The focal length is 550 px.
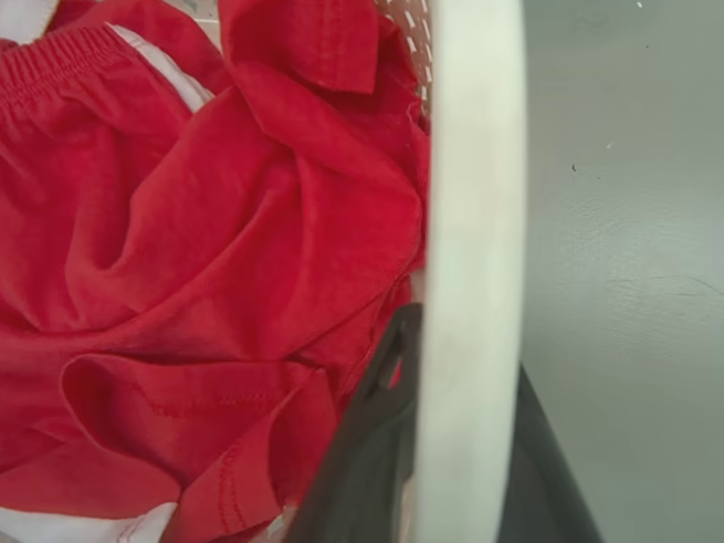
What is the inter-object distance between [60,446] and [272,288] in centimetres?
8.9

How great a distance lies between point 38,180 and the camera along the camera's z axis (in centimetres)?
17.8

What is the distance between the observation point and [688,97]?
7.31 inches

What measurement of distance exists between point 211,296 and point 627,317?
5.65 inches

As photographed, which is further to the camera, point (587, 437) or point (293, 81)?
point (587, 437)

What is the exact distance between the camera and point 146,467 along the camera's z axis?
16.4cm

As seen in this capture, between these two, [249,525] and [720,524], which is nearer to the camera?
[249,525]

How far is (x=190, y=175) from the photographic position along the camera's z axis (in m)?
0.160

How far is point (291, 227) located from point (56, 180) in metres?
0.072

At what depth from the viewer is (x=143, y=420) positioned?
16.5 centimetres

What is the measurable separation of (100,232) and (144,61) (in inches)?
2.07

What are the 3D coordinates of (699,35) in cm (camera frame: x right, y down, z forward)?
(12.4, -8.8, 18.5)

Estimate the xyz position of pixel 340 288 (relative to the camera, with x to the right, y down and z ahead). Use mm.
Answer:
(-6, 5, 160)

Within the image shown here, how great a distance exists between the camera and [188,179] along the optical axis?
159 millimetres

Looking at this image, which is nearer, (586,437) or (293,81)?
(293,81)

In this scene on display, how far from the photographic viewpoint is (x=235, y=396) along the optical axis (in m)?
0.162

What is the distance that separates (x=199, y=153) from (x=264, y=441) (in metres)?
0.081

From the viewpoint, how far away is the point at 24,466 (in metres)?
0.184

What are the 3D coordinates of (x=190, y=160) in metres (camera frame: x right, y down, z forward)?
(-0.045, -0.030, 0.160)

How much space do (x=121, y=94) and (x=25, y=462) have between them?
0.389 ft

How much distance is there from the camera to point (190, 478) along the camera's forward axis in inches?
6.41
